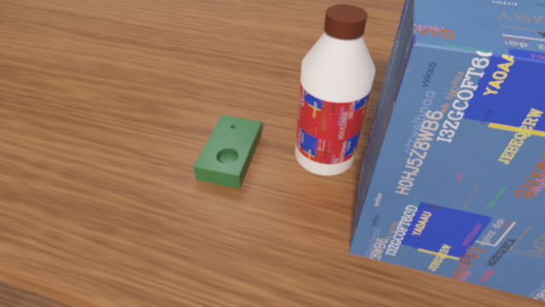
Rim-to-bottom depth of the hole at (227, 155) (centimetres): 0.8
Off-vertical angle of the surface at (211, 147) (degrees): 90
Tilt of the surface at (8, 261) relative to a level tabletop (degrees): 0
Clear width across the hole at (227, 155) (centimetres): 2.0
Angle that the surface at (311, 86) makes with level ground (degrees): 90
